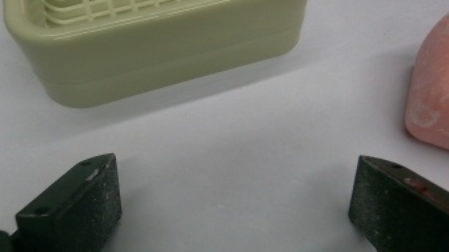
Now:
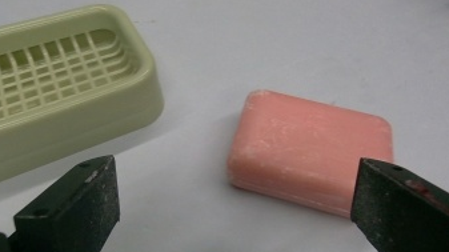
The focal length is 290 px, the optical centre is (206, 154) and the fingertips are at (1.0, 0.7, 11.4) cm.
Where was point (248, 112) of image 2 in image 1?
out of view
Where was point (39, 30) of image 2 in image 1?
out of view
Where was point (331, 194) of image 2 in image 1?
out of view
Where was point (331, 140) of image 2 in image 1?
out of view
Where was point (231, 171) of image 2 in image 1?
[437, 114]
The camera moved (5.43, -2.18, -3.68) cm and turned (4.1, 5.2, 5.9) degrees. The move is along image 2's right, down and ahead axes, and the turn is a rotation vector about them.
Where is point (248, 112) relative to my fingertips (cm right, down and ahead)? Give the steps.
In image 1: out of view, so can't triangulate
Depth by eye ≈ 14.8 cm
Right of the camera = (x − centre x) × depth ÷ focal length = (248 − 206) × 14.8 ÷ 290 = 2.1 cm
Down from the camera = (y − centre y) × depth ÷ focal length = (112 − 154) × 14.8 ÷ 290 = -2.1 cm
Offset = (right, down, depth) − fingertips = (2.1, -2.1, 14.8) − (1.0, 0.7, 11.4) = (1.1, -2.8, 3.4) cm
Between the fingers? no
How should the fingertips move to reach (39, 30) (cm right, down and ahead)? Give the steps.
In image 1: out of view, so can't triangulate
Depth by eye ≈ 18.0 cm
Right of the camera ≈ -10.5 cm
Down from the camera ≈ -7.8 cm
Offset = (right, down, depth) − fingertips = (-10.5, -7.8, 18.0) − (1.0, 0.7, 11.4) = (-11.5, -8.5, 6.6) cm
Between the fingers? no
